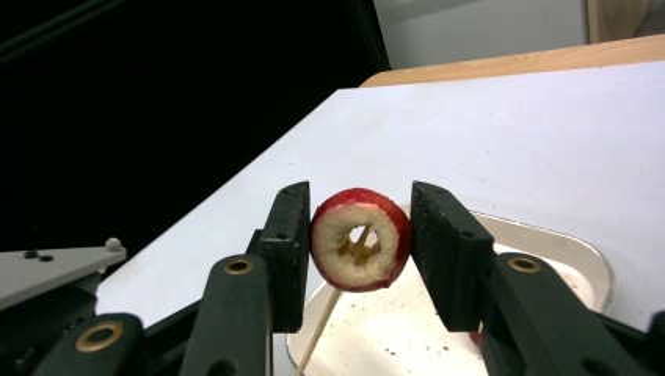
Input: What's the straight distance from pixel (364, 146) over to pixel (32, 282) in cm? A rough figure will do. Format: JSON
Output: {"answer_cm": 35}
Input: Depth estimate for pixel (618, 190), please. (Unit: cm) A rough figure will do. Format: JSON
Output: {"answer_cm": 22}
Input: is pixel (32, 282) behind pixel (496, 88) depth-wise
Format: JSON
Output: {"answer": false}
